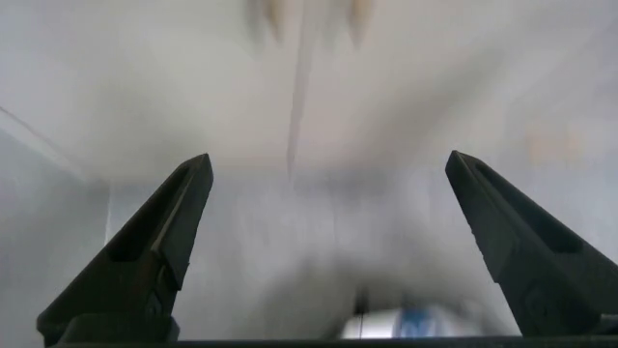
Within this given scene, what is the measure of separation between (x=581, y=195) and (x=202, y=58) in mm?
1154

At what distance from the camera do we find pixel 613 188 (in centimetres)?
99.5

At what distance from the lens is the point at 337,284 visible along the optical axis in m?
0.754

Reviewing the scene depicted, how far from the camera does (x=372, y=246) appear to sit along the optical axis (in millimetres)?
802

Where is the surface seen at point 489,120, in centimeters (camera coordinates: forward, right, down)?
(61.2, 35.4, -11.1)

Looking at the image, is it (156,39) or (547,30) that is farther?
(547,30)

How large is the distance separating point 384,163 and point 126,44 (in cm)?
58.7

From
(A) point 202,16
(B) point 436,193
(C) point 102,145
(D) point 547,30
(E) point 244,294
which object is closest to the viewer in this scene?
(A) point 202,16

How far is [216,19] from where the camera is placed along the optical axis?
0.317 metres

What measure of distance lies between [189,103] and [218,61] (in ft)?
0.320

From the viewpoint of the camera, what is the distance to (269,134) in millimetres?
556

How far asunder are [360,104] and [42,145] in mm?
506

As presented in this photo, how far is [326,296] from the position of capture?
2.432 feet

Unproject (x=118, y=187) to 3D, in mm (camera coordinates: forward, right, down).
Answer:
(758, -455, 24)

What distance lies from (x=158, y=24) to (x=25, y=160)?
373mm

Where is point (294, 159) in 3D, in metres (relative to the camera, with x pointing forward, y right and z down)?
(0.672, -0.028, -0.037)

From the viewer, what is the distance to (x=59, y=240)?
1.881ft

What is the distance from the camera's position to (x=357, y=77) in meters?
0.436

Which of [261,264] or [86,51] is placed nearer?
[86,51]

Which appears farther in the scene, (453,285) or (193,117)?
(453,285)

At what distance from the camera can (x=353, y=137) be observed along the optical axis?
1.994 ft

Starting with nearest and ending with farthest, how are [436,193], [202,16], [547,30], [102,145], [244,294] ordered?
[202,16], [547,30], [102,145], [244,294], [436,193]

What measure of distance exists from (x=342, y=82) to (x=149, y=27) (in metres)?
0.243
